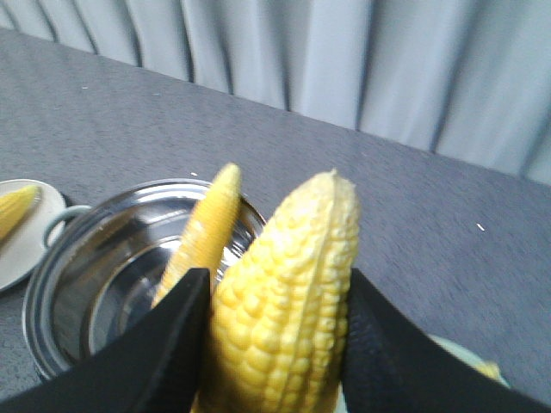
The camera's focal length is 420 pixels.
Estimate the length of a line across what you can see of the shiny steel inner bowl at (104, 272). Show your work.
Real span ≈ 21.9 cm
Opposite edges: (34, 357), (181, 180)
Span in the image = √((181 − 34)² + (357 − 180)²) = 230 px
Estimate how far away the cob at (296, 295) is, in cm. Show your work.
Real span ≈ 3.2 cm
Opposite edges: (219, 284), (345, 303)
Span in the image = √((345 − 219)² + (303 − 284)²) = 127 px
Distance = focal length × real span / span in the image = 420 × 3.2 / 127 = 10.6 cm
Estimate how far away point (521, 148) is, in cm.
59.4
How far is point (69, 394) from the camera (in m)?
0.061
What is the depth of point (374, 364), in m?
0.085
